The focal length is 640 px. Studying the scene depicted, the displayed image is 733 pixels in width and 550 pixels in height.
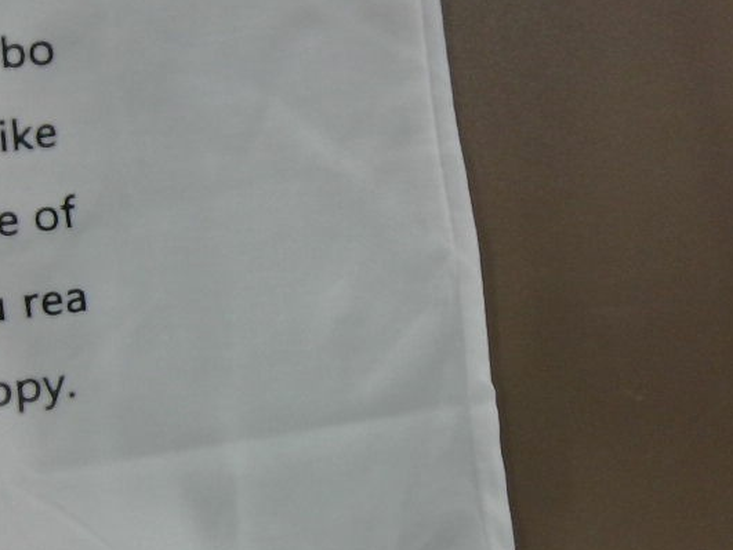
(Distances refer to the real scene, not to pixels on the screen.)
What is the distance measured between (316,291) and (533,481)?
0.258 ft

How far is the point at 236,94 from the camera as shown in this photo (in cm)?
17.4

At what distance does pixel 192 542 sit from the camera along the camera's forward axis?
0.17 metres

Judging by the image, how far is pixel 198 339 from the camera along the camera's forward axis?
0.17 m

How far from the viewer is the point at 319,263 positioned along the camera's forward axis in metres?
0.17

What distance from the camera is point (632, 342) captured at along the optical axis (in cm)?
17.2

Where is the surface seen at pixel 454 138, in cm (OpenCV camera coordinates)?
(2.4, -3.7, 17.4)

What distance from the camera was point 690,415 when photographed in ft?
0.56

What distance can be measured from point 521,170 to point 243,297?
8.3 cm

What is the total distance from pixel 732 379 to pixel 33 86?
0.20m

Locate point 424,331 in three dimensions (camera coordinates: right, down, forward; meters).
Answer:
(0.016, 0.015, 0.171)

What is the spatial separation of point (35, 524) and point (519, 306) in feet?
0.47

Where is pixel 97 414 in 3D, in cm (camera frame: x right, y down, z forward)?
(-7.1, 3.7, 17.1)

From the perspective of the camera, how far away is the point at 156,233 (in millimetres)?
173

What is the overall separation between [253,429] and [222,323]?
3.0 centimetres

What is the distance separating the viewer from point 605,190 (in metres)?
0.17

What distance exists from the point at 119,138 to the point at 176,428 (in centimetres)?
7.9

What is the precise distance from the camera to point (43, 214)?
0.17 m
